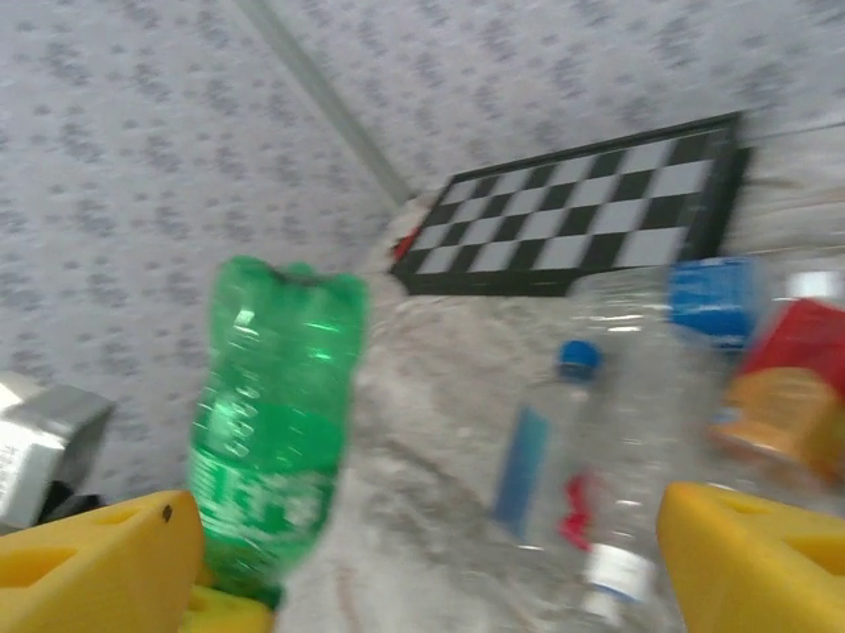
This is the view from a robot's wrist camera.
Q: Suppose a toss meant for the blue cap @ (578, 355) hit the blue-labelled bottle @ (713, 297) instead. Did it go wide to the left or right of the target, as seen by the camera?
A: right
Q: Splitting the picture with one vertical line so the orange-brown bottle @ (794, 388) and the blue cap @ (578, 355) land on different sides, which side gets the orange-brown bottle @ (794, 388): left or right?
A: right
Q: Pulled directly away from the camera, would the blue cap @ (578, 355) lead the way ahead of the orange-brown bottle @ (794, 388)?
A: yes
Q: By the rule that equal-sized things look smaller with distance, which of two equal-sized objects at these positions would seem smallest, the orange-brown bottle @ (794, 388) or the blue cap @ (578, 355)?
A: the blue cap
Q: Scanning the camera image from right to left, does the orange-brown bottle @ (794, 388) show up earlier than the gripper?
A: yes
Q: If something struck the blue-labelled bottle @ (713, 297) on its right as seen in the photo, would the blue-labelled bottle @ (713, 297) move toward the edge or the middle of the frame?
A: the middle
